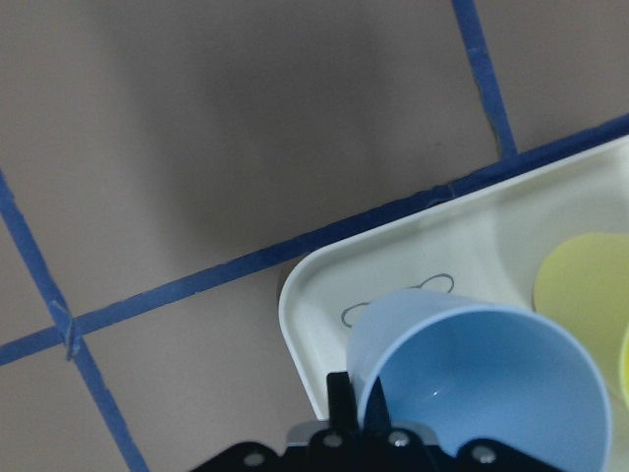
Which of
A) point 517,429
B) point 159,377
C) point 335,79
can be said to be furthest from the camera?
point 159,377

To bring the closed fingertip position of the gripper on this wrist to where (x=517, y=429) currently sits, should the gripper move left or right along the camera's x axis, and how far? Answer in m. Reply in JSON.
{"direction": "right", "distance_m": 0.063}

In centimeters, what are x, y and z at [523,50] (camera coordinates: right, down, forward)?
(9.7, -8.8, 21.3)

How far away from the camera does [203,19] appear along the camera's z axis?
0.681 ft

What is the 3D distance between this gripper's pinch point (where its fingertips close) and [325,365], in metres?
0.074

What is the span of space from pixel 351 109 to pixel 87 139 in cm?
12.5

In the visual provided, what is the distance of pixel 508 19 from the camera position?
211 mm

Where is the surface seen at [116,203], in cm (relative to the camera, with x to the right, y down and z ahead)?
(-9.7, -1.7, 22.0)

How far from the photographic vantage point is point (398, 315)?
0.170 m

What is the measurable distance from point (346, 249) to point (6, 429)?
201 millimetres

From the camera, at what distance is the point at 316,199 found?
8.75 inches

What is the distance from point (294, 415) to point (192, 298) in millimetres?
82

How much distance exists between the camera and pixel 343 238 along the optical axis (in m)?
0.226

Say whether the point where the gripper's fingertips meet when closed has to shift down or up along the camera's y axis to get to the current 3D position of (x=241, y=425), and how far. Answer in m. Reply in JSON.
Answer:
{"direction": "down", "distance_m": 0.041}

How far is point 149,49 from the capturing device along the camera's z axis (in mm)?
209

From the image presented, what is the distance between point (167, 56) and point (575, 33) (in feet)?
0.624

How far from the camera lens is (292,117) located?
216mm

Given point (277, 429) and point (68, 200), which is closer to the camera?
point (68, 200)

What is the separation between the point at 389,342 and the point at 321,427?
0.036 m

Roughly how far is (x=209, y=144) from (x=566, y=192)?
6.86 inches

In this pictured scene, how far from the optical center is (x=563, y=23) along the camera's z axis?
0.695ft

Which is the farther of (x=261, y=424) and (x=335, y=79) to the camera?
(x=261, y=424)

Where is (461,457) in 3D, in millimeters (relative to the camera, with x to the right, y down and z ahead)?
(34, 51, 106)

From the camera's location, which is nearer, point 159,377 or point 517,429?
point 517,429

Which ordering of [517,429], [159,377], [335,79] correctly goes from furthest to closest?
[159,377] > [335,79] > [517,429]

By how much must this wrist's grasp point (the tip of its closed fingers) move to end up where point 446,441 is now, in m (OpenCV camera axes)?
(0.041, 0.026, 0.027)

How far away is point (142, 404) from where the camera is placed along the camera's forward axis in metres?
0.237
